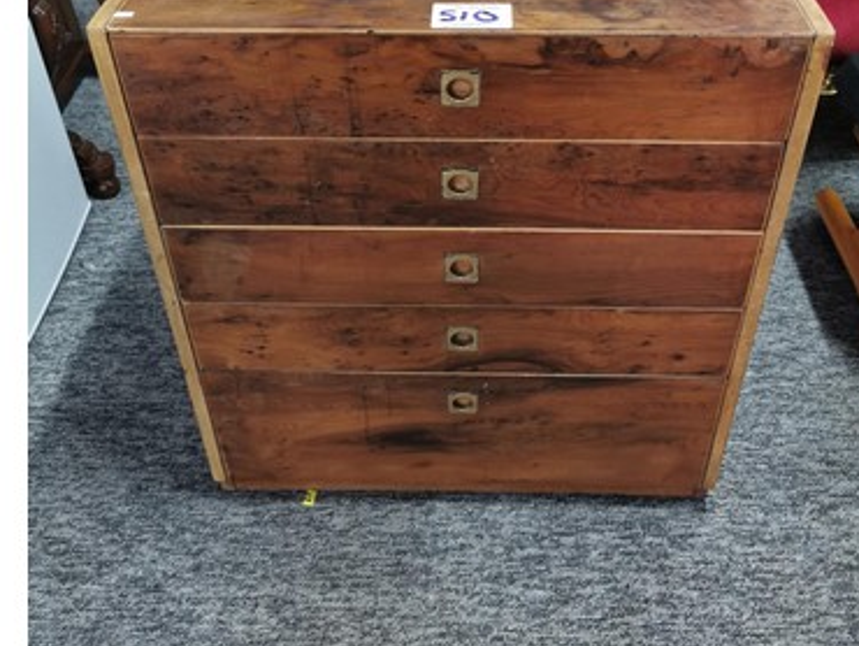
<question>Length of the bottom drawer at pixel column 465, row 433?</question>
<answer>0.71 meters</answer>
<question>How long is the drawer front at pixel column 467, row 89, measured along its longest visible side?</question>
<answer>0.76 meters</answer>
<question>Find the depth of the bottom drawer at pixel column 465, row 433.</question>
<answer>1.65 meters</answer>
